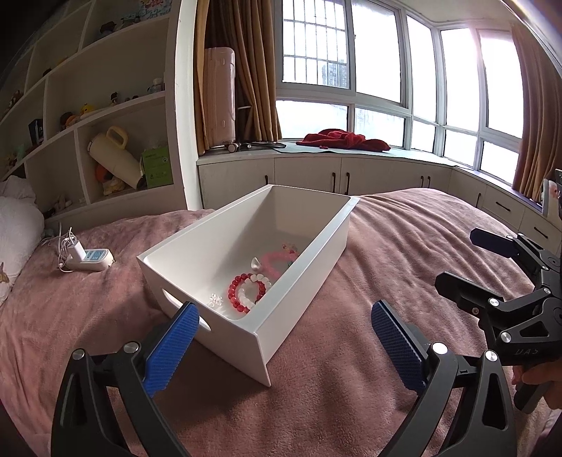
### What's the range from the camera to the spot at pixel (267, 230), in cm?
Maybe 42.9 cm.

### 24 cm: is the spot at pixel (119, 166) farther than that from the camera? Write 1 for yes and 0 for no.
1

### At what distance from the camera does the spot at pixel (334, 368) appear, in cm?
Maybe 18.8 cm.

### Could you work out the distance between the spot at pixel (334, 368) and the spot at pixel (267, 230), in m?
Just about 0.297 m.

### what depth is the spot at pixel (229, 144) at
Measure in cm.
That's 104.9 cm.

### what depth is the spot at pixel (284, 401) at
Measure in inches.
Maybe 6.4 in.

